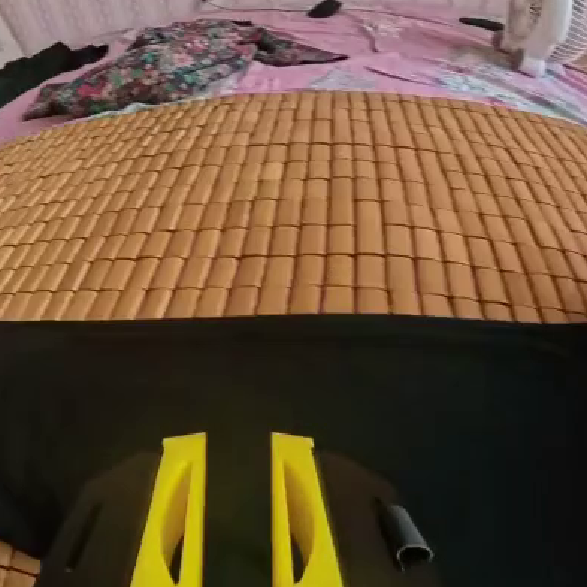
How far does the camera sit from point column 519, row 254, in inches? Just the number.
13.0

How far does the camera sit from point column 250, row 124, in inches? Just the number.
20.8

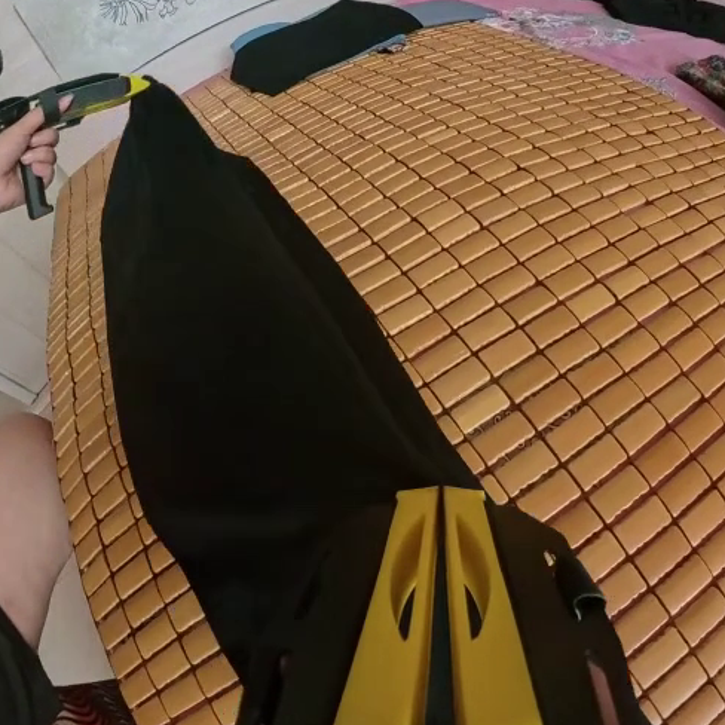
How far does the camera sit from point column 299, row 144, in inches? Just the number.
19.4

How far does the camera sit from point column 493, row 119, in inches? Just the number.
17.0

